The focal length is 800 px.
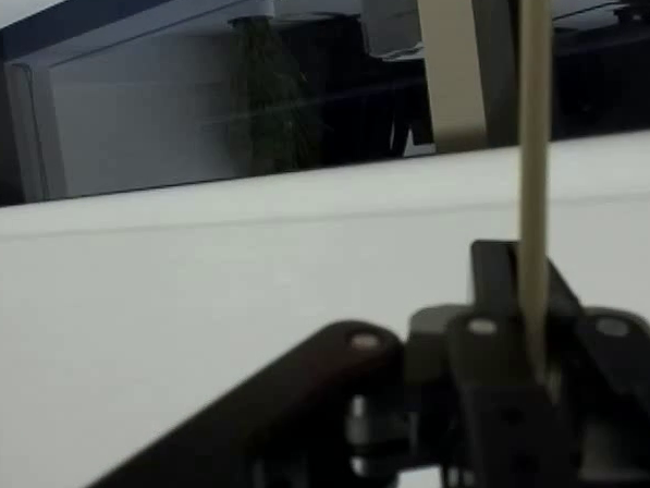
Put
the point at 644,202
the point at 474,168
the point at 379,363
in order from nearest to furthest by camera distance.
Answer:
the point at 379,363 → the point at 644,202 → the point at 474,168

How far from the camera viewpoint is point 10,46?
120.1 cm

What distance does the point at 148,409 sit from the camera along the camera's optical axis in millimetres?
866

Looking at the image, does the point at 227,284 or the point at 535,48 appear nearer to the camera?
the point at 535,48

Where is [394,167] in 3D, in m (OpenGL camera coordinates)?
(0.050, 0.055, -0.565)

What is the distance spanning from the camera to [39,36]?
44.49 inches

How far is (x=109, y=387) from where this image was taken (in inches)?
36.02

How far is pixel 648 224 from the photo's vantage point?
0.450m

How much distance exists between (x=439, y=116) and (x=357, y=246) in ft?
0.391

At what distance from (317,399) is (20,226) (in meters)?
0.957

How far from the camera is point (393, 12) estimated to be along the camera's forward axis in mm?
984

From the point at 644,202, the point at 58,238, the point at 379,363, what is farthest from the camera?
the point at 58,238

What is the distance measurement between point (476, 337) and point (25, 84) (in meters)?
1.287

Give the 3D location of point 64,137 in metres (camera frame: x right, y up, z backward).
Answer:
(-0.431, 0.178, -1.339)

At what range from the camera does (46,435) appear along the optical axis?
1.046 m

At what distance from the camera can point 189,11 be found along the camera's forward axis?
3.286 feet

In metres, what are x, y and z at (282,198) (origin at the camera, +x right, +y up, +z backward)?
(-0.034, 0.038, -0.656)

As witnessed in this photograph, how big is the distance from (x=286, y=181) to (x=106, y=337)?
0.360 meters

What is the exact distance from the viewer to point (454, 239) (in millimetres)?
547

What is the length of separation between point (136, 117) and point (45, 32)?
35.3cm

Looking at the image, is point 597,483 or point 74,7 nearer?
point 597,483

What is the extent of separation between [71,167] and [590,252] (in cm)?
105.4
